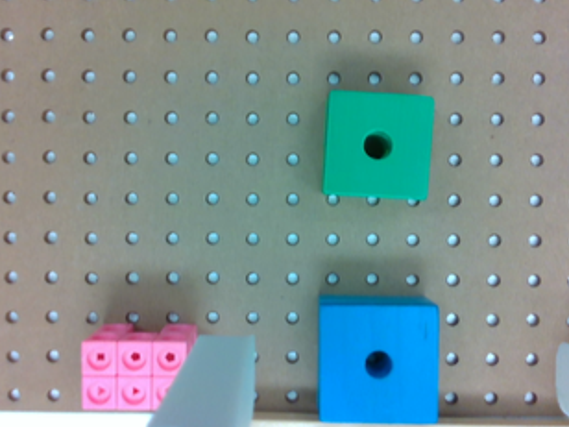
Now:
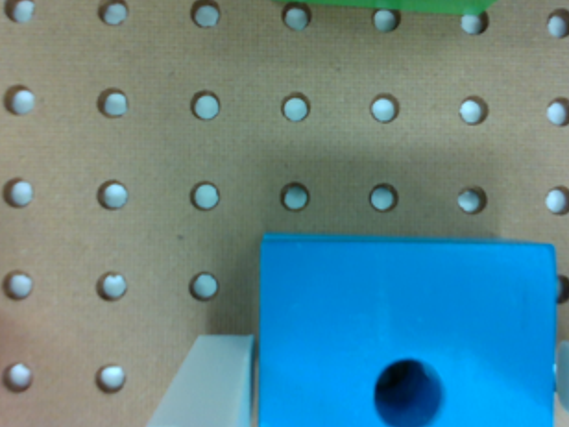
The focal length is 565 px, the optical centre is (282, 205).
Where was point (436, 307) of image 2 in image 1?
[389, 331]
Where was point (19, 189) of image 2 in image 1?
[213, 276]
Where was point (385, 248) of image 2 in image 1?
[368, 308]
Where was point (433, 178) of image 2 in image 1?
[394, 270]
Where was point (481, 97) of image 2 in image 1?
[416, 233]
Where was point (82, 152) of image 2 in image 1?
[240, 260]
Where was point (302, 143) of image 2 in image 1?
[335, 255]
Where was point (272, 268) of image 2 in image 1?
[324, 316]
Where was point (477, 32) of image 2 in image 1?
[414, 205]
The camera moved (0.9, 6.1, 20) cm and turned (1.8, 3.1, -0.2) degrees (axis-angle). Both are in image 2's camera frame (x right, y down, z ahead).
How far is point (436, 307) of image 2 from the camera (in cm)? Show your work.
Match in image 1: (389, 331)
Lens distortion: small
With the camera's turn undone = (389, 331) rotated by (-1.8, -3.1, 0.2) degrees = (358, 349)
Disparity in x = 358 - 436 = -78 px
Pixels from centre = 358 - 282 = 76 px
Depth = (focal length * move right - pixels from centre * move ahead) / disparity = (565 * 0.9 - 76 * 20) / (-78) = (508.5 - 1520) / (-78) = -1011.5 / (-78) = 13.0 cm
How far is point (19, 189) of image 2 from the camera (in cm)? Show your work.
Match in image 1: (213, 276)
Lens distortion: small
With the camera's turn undone = (213, 276) rotated by (-1.8, -3.1, 0.2) degrees = (181, 294)
Disparity in x = 181 - 19 = 162 px
Pixels from centre = 181 - 282 = -101 px
Depth = (focal length * move right - pixels from centre * move ahead) / disparity = (565 * 0.9 - (-101) * 20) / 162 = (508.5 - (-2020)) / 162 = 2528.5 / 162 = 15.6 cm
